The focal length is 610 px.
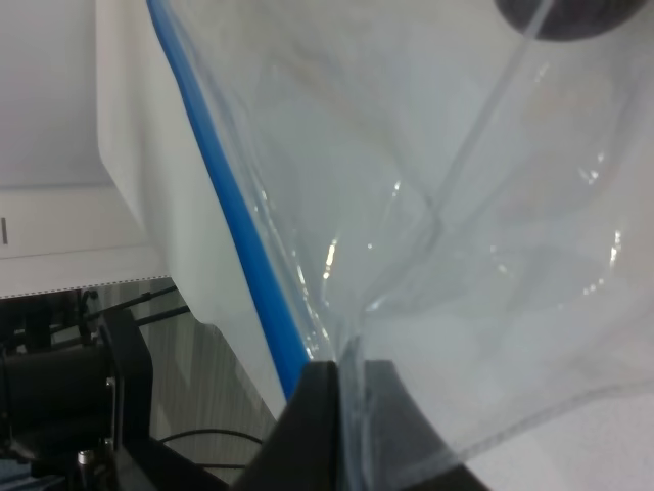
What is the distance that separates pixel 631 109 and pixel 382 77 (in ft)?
0.426

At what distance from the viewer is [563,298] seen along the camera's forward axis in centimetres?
22.4

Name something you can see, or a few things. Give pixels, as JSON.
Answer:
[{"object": "blue strip", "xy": [240, 235]}]

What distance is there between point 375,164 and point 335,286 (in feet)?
0.233

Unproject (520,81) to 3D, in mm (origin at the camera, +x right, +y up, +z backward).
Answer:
(74, 64, -235)

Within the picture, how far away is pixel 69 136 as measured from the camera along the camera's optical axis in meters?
0.860

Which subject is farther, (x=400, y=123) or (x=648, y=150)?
(x=400, y=123)

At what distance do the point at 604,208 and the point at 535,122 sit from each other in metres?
0.042

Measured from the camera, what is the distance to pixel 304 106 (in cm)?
36.3

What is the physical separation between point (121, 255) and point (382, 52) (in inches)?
48.66

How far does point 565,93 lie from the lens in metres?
0.219

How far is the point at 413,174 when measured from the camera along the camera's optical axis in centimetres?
28.7

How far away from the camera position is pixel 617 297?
0.208 meters

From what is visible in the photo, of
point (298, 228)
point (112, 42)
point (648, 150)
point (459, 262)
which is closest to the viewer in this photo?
point (648, 150)

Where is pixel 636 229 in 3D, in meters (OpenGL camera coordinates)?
(0.099, 0.006, -0.198)

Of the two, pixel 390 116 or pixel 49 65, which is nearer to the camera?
pixel 390 116

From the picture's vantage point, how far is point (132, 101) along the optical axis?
26.20 inches

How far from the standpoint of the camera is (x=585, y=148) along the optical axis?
0.704ft
